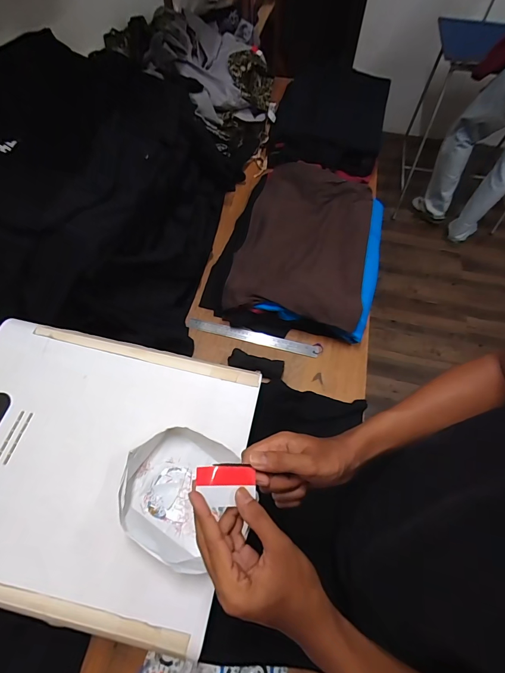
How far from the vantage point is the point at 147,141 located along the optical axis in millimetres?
749

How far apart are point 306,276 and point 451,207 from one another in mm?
1749

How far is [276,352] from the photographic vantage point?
79.2cm

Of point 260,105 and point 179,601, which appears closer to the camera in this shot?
point 179,601

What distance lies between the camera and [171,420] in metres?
0.554

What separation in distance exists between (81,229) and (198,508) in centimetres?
52.5

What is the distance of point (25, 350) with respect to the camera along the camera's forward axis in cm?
60.5

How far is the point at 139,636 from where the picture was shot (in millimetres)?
430

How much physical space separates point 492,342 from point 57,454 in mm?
1979

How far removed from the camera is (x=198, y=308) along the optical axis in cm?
85.0

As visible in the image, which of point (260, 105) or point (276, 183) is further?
point (260, 105)

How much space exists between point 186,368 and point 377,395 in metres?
1.225

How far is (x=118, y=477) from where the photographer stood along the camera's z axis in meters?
0.518

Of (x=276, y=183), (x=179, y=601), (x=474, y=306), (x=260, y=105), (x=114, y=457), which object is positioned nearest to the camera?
(x=179, y=601)

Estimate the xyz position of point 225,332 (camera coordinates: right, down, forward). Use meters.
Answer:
(-0.065, -0.011, 0.822)

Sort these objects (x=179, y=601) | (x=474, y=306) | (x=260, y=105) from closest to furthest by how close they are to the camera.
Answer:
1. (x=179, y=601)
2. (x=260, y=105)
3. (x=474, y=306)

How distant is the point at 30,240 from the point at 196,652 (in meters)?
0.681

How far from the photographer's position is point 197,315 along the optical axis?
84.3cm

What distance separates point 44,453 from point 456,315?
76.48 inches

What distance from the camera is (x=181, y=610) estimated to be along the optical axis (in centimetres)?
44.3

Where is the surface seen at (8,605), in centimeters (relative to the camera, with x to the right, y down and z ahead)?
(-32.8, 36.2, 44.7)

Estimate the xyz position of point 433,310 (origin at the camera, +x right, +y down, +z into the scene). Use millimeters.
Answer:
(977, -140, 1800)

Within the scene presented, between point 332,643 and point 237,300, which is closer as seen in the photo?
point 332,643
